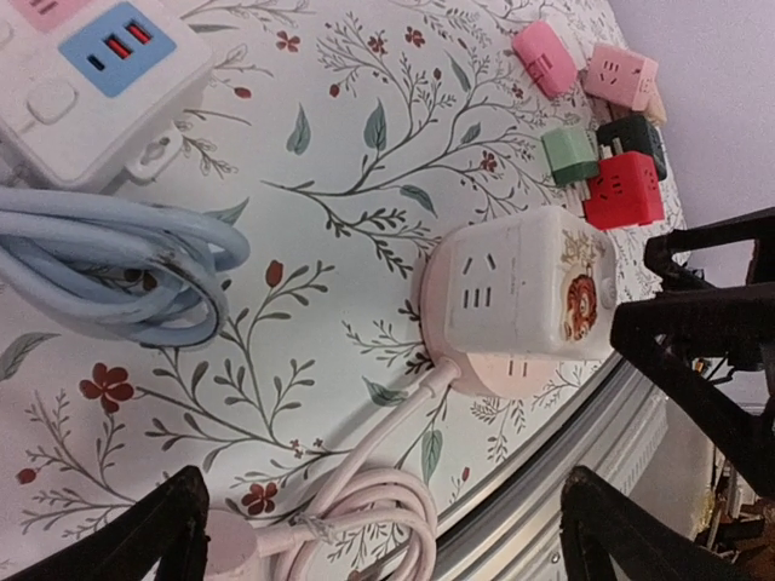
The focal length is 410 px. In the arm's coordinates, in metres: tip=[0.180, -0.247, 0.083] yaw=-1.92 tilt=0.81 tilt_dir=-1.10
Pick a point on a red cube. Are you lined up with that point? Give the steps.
Red cube: pixel (625, 199)
Spot straight below the gripper: (268, 431)
Offset right in the image ≈ 0.268 m
Offset up in the image ≈ 0.147 m
Image right, in the arm's axes = (cos(yaw), sin(yaw)) = (cos(-1.92), sin(-1.92)) = (-0.342, -0.940)
Image up, in the arm's axes = (-sin(yaw), cos(yaw)) = (0.940, -0.342)
Move = offset right × image right + offset up × image up = 0.268 × (-0.342, -0.940) + 0.147 × (0.940, -0.342) = (0.047, -0.302) m
Target = tip + move = (0.180, -0.247) + (0.047, -0.302) = (0.227, -0.549) m
Length of the move = √(0.047² + (-0.302)²) = 0.306 m
Lined up (within 0.02 m)? 0.306 ≥ 0.02, so no
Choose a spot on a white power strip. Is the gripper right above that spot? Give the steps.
White power strip: pixel (98, 73)
Spot straight below the gripper: (268, 431)
Offset right in the image ≈ -0.082 m
Offset up in the image ≈ 0.125 m
Image right, in the arm's axes = (cos(yaw), sin(yaw)) = (cos(-1.92), sin(-1.92)) = (-0.342, -0.940)
Image up, in the arm's axes = (-sin(yaw), cos(yaw)) = (0.940, -0.342)
Move = offset right × image right + offset up × image up = -0.082 × (-0.342, -0.940) + 0.125 × (0.940, -0.342) = (0.146, 0.034) m
Target = tip + move = (0.180, -0.247) + (0.146, 0.034) = (0.326, -0.213) m
Length of the move = √(0.146² + 0.034²) = 0.150 m
Lined up (within 0.02 m)? 0.150 ≥ 0.02, so no
